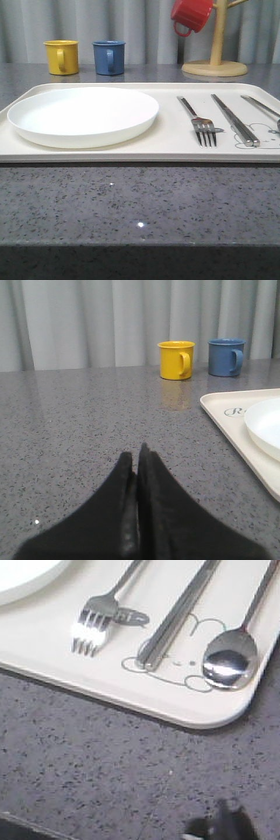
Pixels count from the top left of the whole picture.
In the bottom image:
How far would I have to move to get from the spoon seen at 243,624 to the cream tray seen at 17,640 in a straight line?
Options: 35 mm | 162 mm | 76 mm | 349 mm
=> 162 mm
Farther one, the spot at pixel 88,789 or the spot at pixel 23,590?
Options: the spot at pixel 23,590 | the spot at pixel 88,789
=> the spot at pixel 23,590
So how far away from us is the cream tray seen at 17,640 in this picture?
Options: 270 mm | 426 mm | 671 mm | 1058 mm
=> 426 mm
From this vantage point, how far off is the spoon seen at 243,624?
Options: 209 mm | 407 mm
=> 407 mm
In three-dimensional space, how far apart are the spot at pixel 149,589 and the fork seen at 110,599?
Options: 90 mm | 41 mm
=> 41 mm
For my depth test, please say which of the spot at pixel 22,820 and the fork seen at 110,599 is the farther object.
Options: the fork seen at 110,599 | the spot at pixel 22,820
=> the fork seen at 110,599
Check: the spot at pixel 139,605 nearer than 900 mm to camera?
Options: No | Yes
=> Yes
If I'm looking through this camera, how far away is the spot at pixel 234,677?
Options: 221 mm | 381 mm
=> 381 mm
